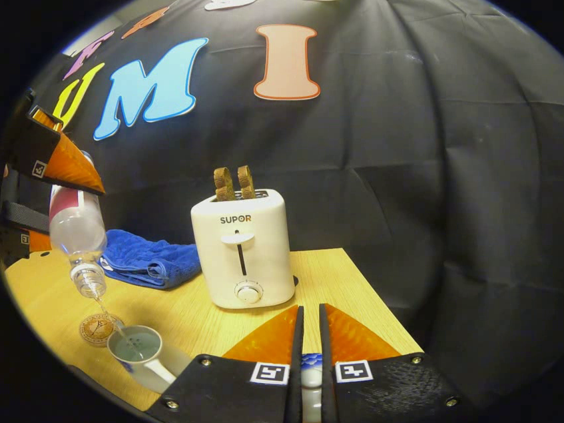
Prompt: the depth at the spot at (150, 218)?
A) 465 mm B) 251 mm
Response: A

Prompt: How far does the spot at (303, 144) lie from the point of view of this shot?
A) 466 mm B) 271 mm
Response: A

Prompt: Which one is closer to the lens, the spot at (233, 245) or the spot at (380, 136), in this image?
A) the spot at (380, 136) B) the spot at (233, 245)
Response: B

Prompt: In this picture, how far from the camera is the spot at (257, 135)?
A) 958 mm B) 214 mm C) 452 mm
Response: C

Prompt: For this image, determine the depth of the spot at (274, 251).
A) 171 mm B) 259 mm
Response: B

